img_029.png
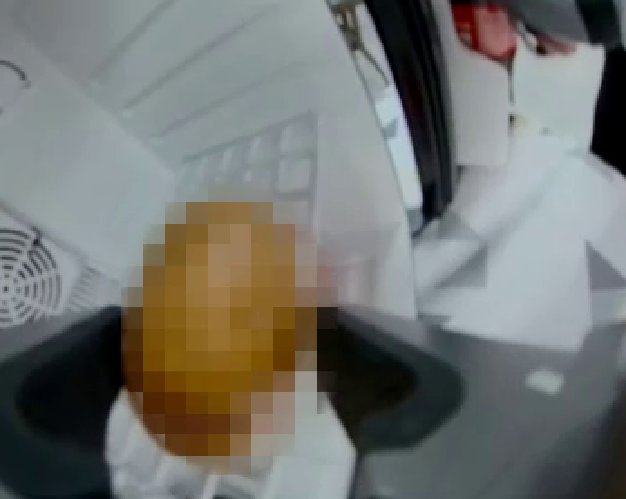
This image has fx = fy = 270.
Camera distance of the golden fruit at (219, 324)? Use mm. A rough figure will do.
69
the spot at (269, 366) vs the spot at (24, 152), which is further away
spot at (24, 152)
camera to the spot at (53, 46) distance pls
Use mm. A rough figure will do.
103
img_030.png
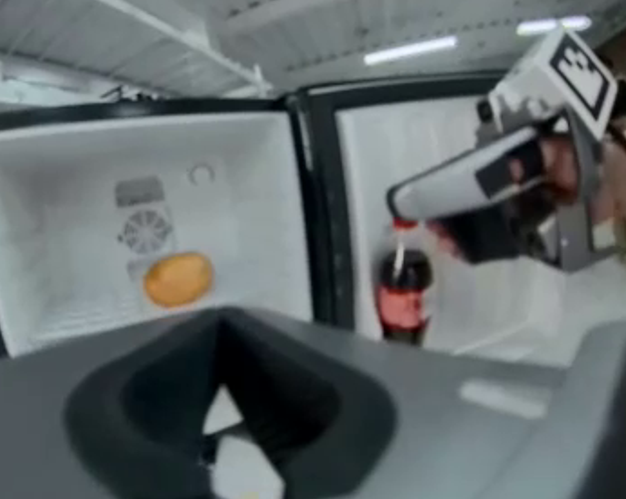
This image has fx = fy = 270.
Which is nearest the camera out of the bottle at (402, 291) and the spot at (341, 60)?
bottle at (402, 291)
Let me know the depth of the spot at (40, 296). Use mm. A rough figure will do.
263
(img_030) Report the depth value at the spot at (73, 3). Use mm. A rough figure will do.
395
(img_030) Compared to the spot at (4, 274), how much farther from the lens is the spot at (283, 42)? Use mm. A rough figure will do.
2648
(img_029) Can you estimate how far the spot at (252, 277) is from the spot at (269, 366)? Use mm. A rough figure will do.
24
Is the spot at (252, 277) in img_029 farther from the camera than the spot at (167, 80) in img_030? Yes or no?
no
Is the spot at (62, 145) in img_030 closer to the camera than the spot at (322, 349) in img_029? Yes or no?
no
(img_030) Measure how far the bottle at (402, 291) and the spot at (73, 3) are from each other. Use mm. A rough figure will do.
1147
